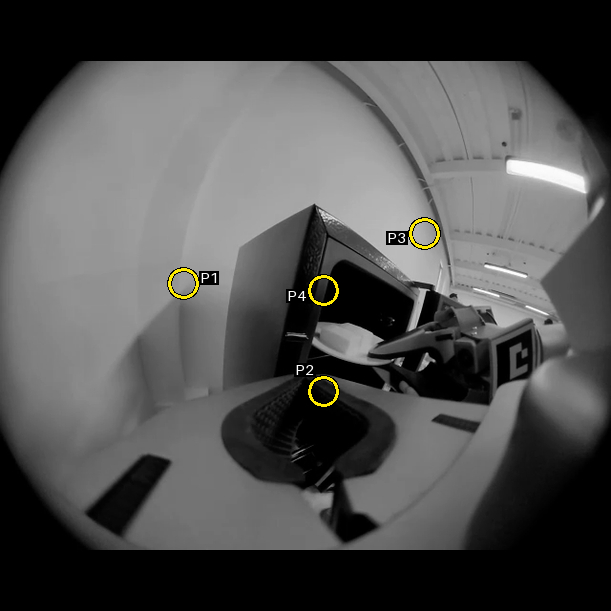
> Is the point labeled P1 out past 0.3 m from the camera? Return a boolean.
true
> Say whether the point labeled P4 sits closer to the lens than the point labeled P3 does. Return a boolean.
true
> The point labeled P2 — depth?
0.083 m
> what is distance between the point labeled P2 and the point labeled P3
1.899 m
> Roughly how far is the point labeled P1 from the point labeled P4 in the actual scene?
0.489 m
